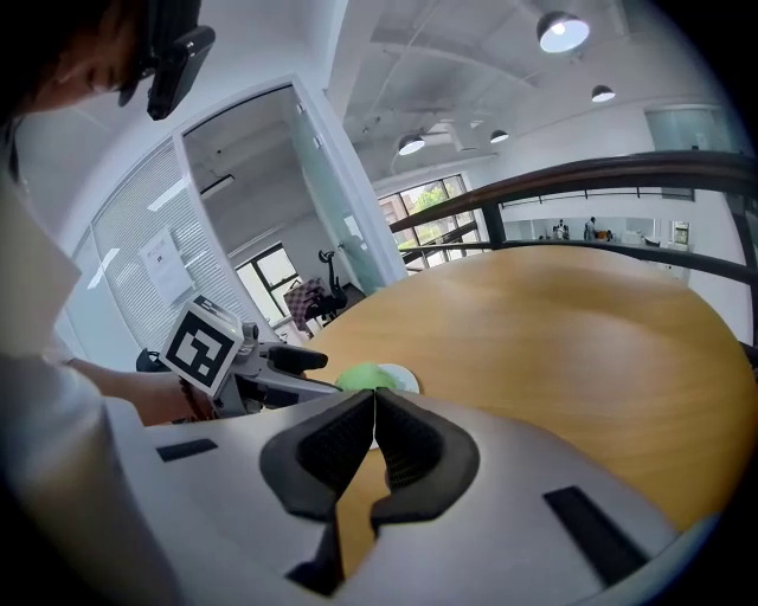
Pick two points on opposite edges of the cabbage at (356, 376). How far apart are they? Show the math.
Real size ≈ 7.7 cm
Opposite edges: (337, 378), (389, 375)
Size in the image = √((389 - 337)² + (378 - 375)²) = 52 px
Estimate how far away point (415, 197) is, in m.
4.62
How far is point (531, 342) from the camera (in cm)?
21.9
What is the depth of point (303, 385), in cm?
15.7
